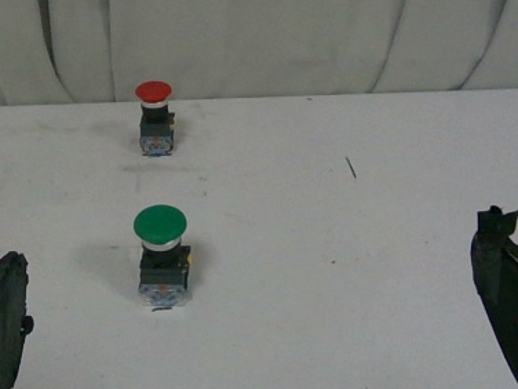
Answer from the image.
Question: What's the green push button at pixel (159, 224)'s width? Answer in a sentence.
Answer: The green push button at pixel (159, 224) is roughly 3.8 cm across.

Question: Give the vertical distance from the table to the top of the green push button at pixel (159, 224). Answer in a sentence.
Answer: The top of the green push button at pixel (159, 224) is 7.8 cm above the table.

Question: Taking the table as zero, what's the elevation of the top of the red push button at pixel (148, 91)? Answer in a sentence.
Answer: Measured up from the table, the highest point of the red push button at pixel (148, 91) is at 7.5 cm.

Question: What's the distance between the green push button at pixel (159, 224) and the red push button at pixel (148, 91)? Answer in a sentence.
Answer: The distance of the green push button at pixel (159, 224) from the red push button at pixel (148, 91) is about 21.6 cm.

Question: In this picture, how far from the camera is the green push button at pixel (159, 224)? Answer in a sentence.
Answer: The green push button at pixel (159, 224) is at a depth of 39.3 cm.

